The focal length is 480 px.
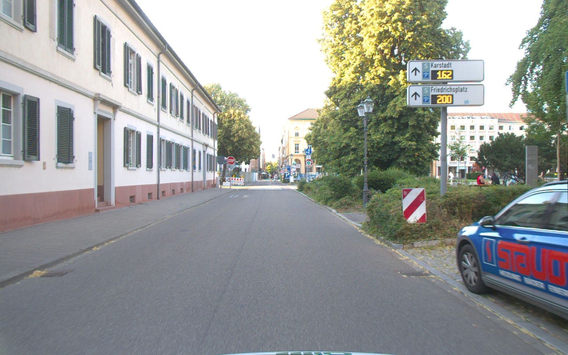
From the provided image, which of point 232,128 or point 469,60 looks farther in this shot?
point 232,128

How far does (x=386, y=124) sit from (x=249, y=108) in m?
37.5

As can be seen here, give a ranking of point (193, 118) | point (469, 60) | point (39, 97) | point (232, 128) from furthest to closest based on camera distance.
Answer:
point (232, 128) → point (193, 118) → point (39, 97) → point (469, 60)

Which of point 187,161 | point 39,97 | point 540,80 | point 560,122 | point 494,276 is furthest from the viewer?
point 187,161

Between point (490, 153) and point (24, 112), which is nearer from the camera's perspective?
point (24, 112)

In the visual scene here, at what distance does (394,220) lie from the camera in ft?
35.6

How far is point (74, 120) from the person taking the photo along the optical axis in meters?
15.3

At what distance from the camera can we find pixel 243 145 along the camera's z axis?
6986 centimetres

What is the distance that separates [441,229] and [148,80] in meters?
18.6

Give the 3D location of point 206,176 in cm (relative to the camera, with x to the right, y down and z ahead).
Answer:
(-794, 17, 4602)

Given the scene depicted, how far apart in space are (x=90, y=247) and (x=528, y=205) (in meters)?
8.57

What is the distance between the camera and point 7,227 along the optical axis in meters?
11.4

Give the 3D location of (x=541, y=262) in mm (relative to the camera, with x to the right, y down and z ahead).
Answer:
(2555, 847, 4823)

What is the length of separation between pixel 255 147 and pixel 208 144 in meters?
24.8

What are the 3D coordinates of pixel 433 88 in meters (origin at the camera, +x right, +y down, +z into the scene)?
(3.49, -1.99, 11.50)

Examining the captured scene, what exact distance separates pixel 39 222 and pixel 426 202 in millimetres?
10176

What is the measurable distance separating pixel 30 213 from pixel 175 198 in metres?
16.3

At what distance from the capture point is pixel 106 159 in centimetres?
1904

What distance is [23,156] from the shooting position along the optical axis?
12258mm

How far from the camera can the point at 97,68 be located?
17085mm

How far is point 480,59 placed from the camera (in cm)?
1099

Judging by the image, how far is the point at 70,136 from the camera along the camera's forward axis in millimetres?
14805

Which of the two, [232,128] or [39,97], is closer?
[39,97]
